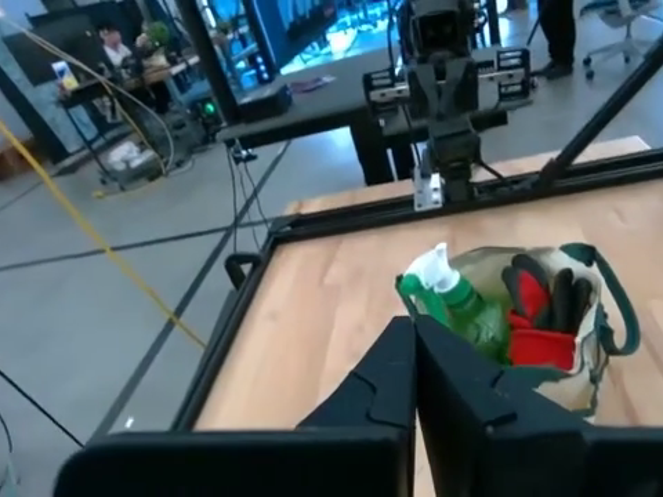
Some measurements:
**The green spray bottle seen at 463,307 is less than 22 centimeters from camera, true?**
No.

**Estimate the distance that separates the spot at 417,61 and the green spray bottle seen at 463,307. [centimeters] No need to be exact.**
About 27 centimeters.

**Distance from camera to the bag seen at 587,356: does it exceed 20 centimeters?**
Yes.

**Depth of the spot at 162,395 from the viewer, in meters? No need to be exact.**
About 1.91 meters.

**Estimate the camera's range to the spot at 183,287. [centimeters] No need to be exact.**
About 268 centimeters.

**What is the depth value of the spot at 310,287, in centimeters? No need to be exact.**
About 75 centimeters.

